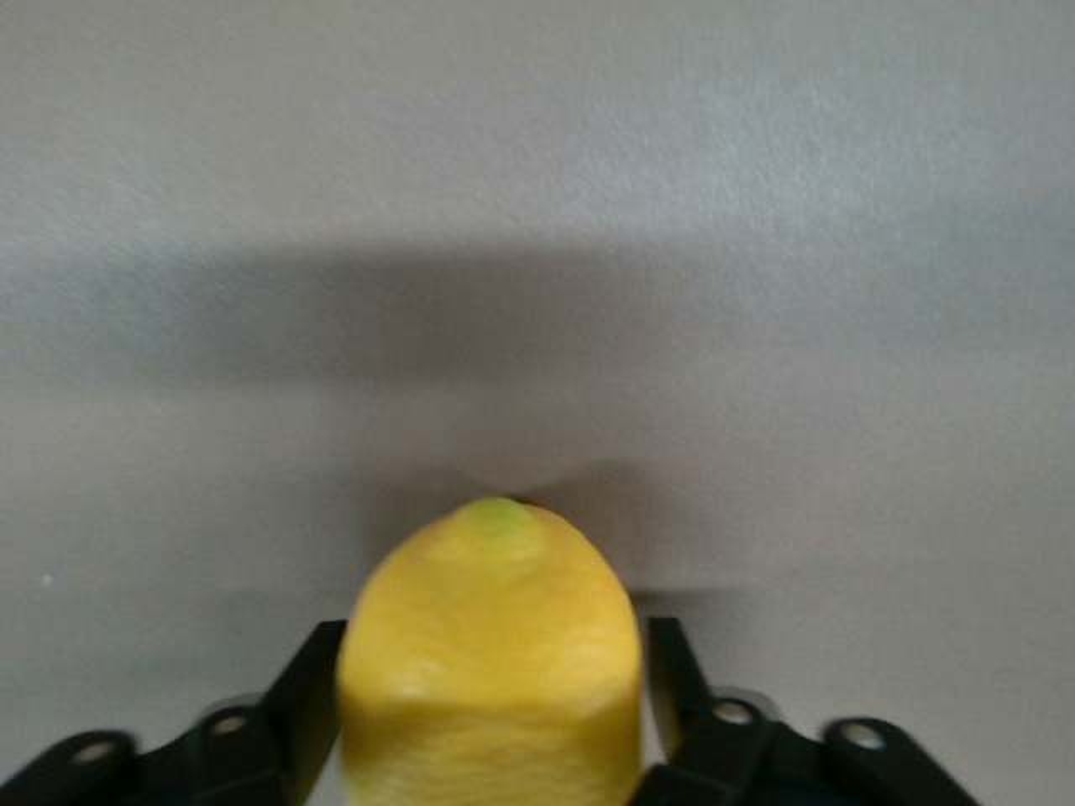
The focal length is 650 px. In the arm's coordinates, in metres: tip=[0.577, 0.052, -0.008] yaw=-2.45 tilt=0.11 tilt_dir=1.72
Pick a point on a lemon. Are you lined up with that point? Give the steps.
Lemon: pixel (491, 655)
Spot straight below the gripper: (499, 637)
Offset right in the image ≈ 0.005 m
Offset up in the image ≈ 0.025 m (as if seen from straight overhead; perspective puts the point's pixel below the landing spot)
Image right, in the arm's axes = (cos(yaw), sin(yaw)) = (cos(-2.45), sin(-2.45)) = (-0.770, -0.638)
Image up, in the arm's axes = (-sin(yaw), cos(yaw)) = (0.638, -0.770)
Move = offset right · image right + offset up · image up = 0.005 · (-0.770, -0.638) + 0.025 · (0.638, -0.770) = (0.012, -0.022) m
Target = tip + move = (0.577, 0.052) + (0.012, -0.022) = (0.589, 0.030) m
Length of the move = √(0.012² + (-0.022)²) = 0.025 m
Lined up (within 0.02 m)? 0.025 ≥ 0.02, so no
